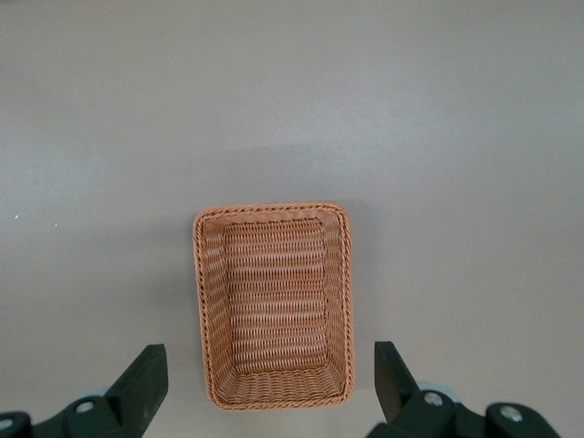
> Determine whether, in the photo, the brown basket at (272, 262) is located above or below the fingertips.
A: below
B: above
B
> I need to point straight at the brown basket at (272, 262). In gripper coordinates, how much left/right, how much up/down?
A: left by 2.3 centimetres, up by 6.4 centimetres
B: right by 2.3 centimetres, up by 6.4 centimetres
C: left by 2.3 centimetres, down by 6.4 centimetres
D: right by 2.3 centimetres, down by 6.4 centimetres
C
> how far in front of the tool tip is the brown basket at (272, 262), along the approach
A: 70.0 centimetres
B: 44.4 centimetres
B
